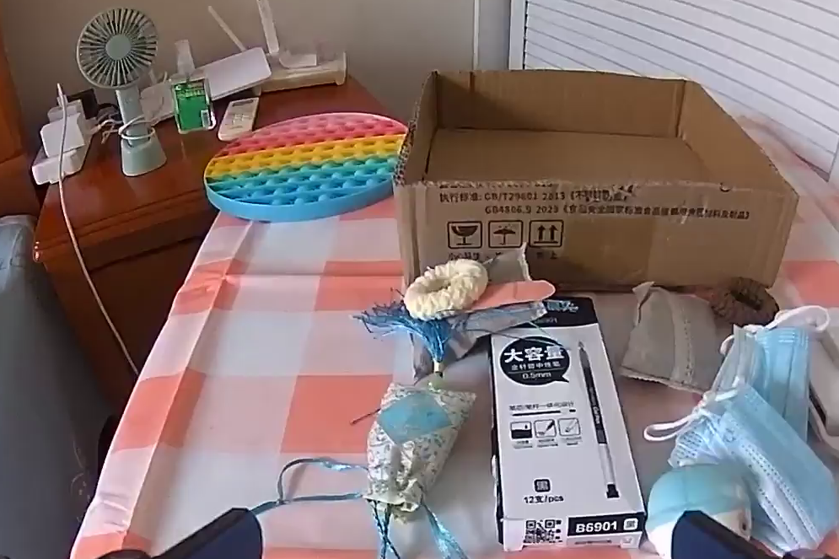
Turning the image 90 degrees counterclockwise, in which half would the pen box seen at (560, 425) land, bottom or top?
Top
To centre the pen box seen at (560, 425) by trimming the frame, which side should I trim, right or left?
Left
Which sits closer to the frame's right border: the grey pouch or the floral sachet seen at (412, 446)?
The grey pouch
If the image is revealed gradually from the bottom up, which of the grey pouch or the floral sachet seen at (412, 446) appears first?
The floral sachet
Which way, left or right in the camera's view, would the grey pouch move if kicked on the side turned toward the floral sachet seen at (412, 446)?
Right
